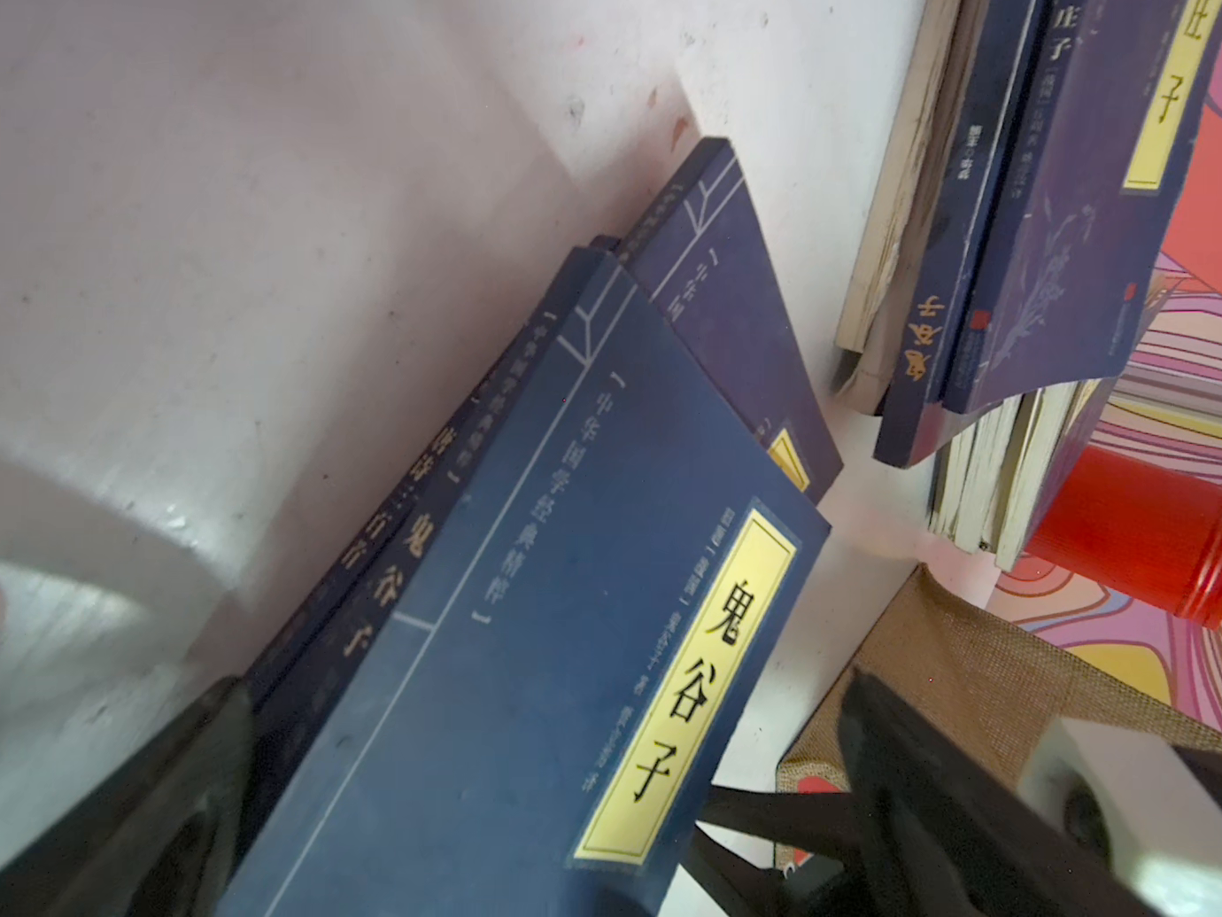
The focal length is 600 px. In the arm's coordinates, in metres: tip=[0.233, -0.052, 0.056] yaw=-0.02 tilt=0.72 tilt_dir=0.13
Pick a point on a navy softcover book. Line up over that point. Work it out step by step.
Navy softcover book: pixel (693, 250)
Going straight down, the gripper lands at: (480, 648)
Gap right in the picture: about 0.067 m
Gap up in the picture: about 0.057 m
Picture right, in the arm's axes = (cos(yaw), sin(yaw)) = (cos(-0.02), sin(-0.02)) = (1.000, -0.020)
Picture up, in the arm's axes = (-sin(yaw), cos(yaw)) = (0.020, 1.000)
Move = gap right * picture right + gap up * picture up = 0.067 * (1.000, -0.020) + 0.057 * (0.020, 1.000) = (0.068, 0.056) m
Target = tip + move = (0.233, -0.052) + (0.068, 0.056) = (0.301, 0.004) m
Length of the move = sqrt(0.068^2 + 0.056^2) = 0.088 m
Lined up before the move (within 0.02 m)? 0.088 >= 0.02, so no
